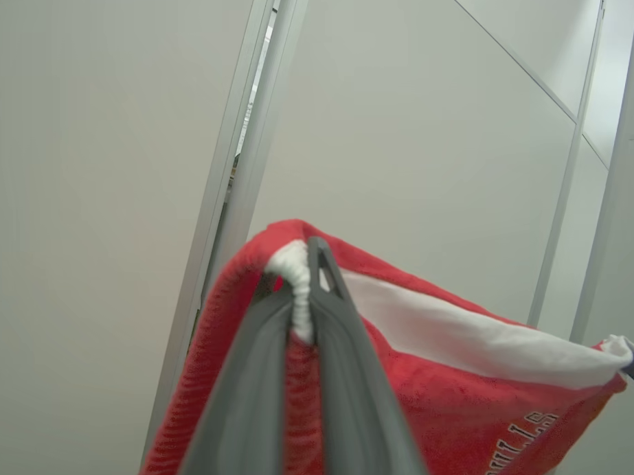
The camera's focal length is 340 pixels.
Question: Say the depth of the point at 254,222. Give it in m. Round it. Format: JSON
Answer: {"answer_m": 0.47}

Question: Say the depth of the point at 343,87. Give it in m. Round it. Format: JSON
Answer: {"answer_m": 0.51}

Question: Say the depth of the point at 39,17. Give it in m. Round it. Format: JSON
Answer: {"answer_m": 0.30}

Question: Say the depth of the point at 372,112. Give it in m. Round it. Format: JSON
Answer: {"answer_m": 0.55}

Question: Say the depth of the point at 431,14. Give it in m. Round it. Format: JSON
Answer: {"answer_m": 0.59}

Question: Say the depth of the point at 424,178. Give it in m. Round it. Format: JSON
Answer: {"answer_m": 0.65}

